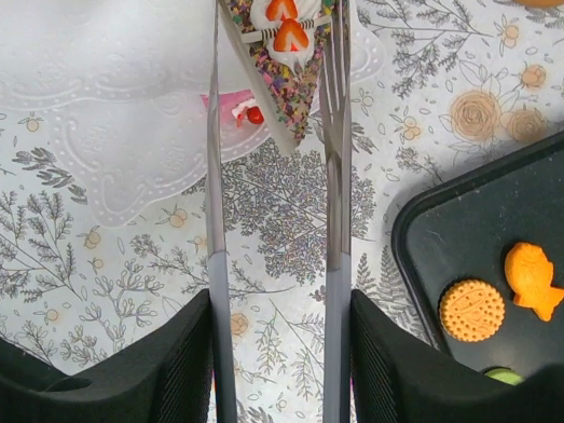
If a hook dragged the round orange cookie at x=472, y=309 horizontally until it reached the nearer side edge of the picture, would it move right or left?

right

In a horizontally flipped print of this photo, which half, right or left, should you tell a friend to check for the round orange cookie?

left

